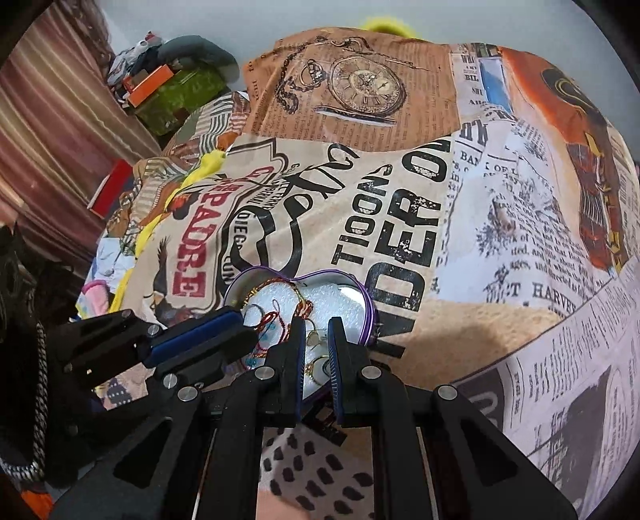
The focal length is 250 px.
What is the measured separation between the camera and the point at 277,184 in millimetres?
272

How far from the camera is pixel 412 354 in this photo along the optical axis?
0.436 ft

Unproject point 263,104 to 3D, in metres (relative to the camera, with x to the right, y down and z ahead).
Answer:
(-0.080, -0.262, 0.339)

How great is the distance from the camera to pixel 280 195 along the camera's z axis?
0.25 metres

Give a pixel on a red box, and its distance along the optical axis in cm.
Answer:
[110,188], 77.8 cm

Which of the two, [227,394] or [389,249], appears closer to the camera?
[227,394]

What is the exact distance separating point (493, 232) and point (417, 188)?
0.07 m

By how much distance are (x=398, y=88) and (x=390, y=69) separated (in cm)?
5.1

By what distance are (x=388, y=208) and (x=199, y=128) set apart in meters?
0.90

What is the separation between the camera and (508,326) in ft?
0.33

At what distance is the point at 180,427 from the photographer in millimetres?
51

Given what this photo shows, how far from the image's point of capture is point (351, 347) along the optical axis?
3.68 inches

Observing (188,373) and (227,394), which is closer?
(227,394)

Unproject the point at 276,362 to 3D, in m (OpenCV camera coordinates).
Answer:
(-0.013, 0.037, 0.086)

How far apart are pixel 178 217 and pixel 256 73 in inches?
12.72

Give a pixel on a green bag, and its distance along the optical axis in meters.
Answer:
(175, 96), 0.969 meters

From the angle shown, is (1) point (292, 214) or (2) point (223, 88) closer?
(1) point (292, 214)

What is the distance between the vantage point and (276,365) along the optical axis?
8.5 cm

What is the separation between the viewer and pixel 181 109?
857 millimetres
